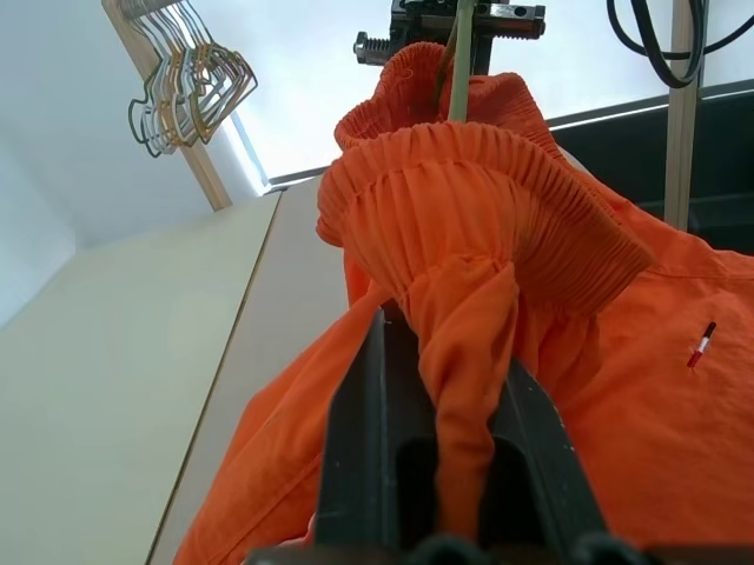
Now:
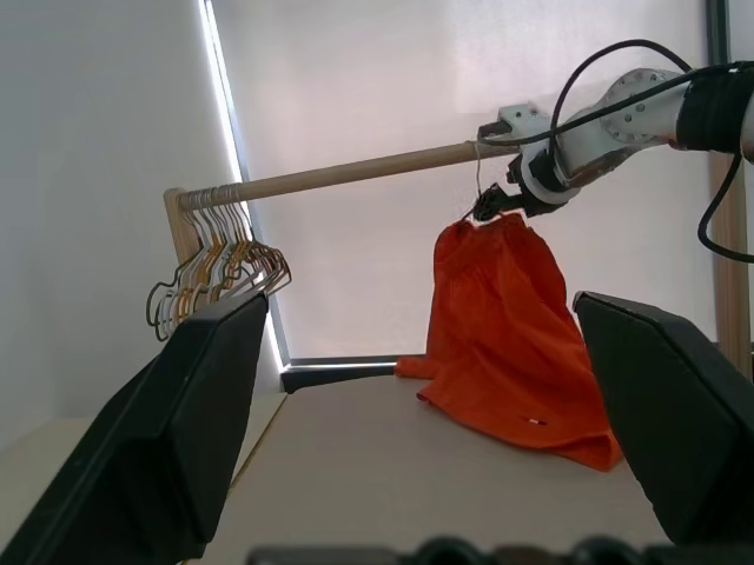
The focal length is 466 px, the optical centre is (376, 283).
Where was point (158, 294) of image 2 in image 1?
[137, 112]
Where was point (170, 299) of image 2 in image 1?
[150, 115]
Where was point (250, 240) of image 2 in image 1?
[209, 43]
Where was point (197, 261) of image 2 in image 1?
[162, 74]
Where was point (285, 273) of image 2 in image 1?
[250, 78]
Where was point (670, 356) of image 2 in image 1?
on the gripper
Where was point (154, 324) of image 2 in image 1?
[144, 141]
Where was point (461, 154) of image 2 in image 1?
out of view
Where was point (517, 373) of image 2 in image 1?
hidden
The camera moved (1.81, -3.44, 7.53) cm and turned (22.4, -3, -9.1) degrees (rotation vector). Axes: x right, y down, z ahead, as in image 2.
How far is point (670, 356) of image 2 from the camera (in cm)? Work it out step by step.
Match in image 1: it moves with the camera, so can't triangulate
Depth ≈ 7.3 cm
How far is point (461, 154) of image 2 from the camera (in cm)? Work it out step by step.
Match in image 1: out of view, so can't triangulate
Depth ≈ 64.5 cm
